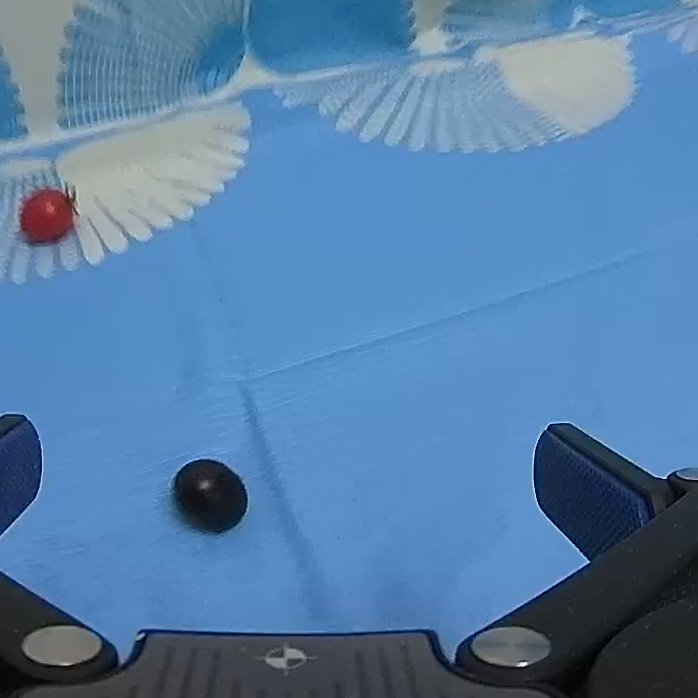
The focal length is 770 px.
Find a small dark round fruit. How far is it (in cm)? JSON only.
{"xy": [207, 489], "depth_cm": 25.8}
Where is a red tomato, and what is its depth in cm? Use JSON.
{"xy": [49, 209], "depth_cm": 41.1}
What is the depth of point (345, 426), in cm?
29.3
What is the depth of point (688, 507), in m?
0.08
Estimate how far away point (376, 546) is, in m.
0.25
